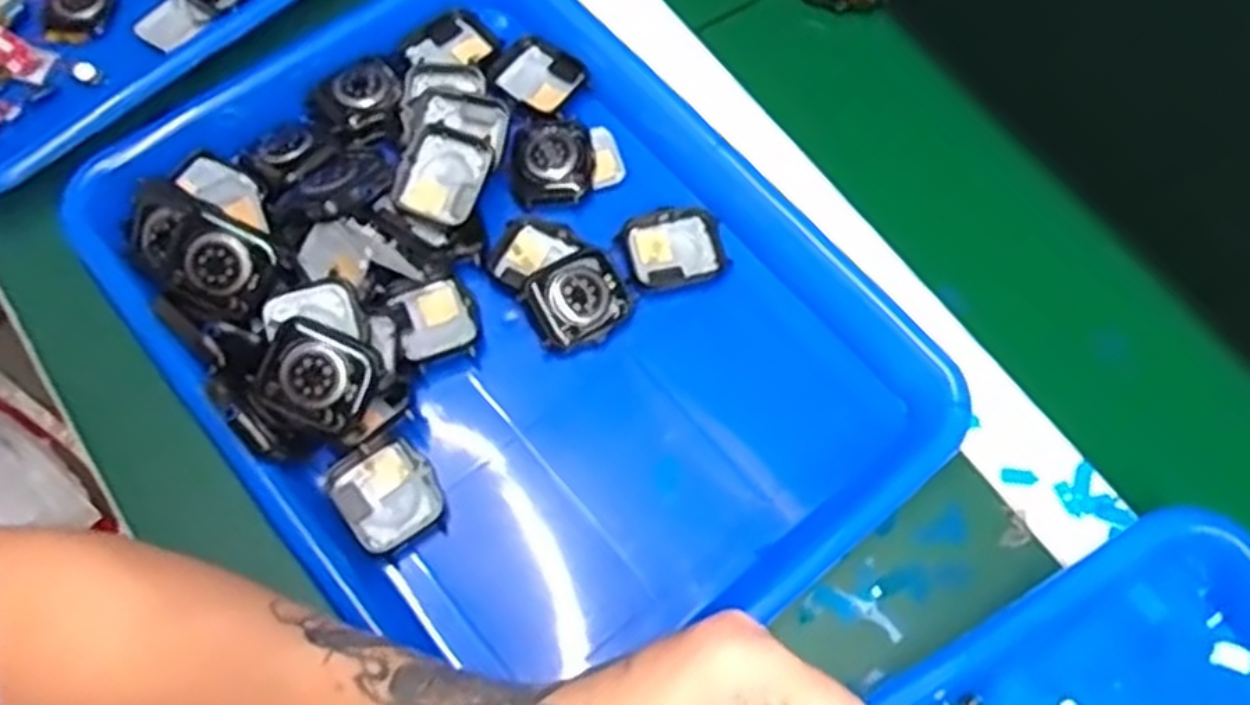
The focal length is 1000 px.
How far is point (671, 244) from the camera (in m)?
0.45
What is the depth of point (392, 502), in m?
0.40
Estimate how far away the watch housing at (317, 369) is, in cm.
39.2
